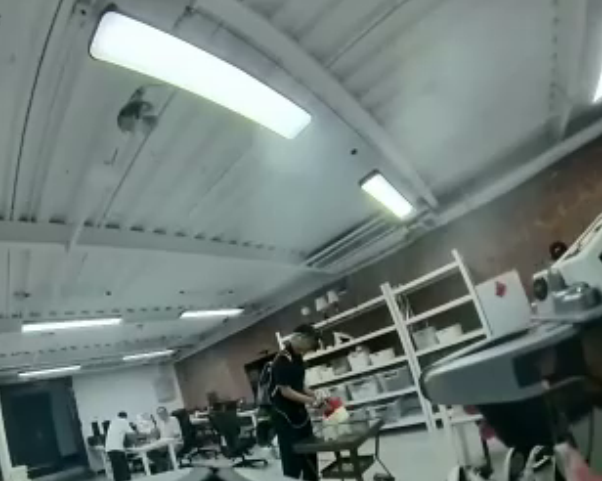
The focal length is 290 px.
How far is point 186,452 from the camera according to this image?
4.041m

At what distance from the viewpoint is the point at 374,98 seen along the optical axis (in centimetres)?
237.2

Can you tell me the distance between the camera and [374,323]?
4.549m

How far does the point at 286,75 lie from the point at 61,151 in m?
1.465

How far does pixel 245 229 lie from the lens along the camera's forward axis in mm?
3313

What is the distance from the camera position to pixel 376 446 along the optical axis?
88.19 inches

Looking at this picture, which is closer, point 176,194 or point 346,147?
point 176,194

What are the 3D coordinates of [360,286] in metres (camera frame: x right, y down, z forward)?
(0.980, 0.719, 4.957)

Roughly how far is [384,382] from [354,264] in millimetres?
1927

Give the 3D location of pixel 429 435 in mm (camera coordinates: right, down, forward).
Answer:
(1708, 2190, 3142)

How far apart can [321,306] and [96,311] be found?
3.418m

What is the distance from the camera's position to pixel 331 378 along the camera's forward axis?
166.74 inches

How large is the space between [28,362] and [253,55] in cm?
506.5

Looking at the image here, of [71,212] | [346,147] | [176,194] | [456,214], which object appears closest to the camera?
[71,212]

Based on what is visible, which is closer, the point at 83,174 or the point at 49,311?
the point at 83,174

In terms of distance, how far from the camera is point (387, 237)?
4.426 m

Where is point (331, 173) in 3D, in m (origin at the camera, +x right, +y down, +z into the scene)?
(0.301, -0.654, 3.057)

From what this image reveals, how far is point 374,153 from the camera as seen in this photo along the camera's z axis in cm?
302.7

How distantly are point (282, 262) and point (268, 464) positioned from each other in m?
2.976

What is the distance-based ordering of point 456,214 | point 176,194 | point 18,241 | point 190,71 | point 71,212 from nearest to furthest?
1. point 190,71
2. point 18,241
3. point 71,212
4. point 176,194
5. point 456,214

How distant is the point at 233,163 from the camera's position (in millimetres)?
2359

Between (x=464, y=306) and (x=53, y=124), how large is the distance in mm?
4656

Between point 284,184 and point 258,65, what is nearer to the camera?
point 258,65
